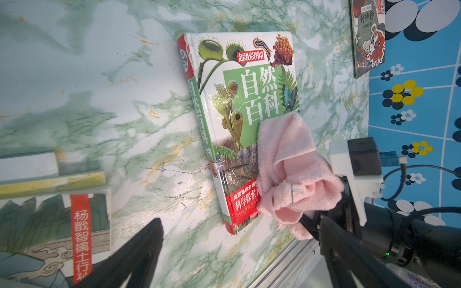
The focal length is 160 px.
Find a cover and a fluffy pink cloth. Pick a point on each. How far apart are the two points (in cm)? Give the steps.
Cover: at (55, 230), depth ≈ 13.1 cm
Fluffy pink cloth: at (298, 185), depth ≈ 20.0 cm
Gap in the image plane ≈ 22.3 cm
Depth gap = 20.0 - 13.1 = 6.9 cm
Distance = √(gap in the image plane² + depth gap²) = √(22.3² + 6.9²) = 23.3 cm
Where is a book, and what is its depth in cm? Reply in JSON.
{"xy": [240, 71], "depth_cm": 21.9}
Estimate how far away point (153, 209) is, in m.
0.19
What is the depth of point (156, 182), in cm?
19.0
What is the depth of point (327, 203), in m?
0.20
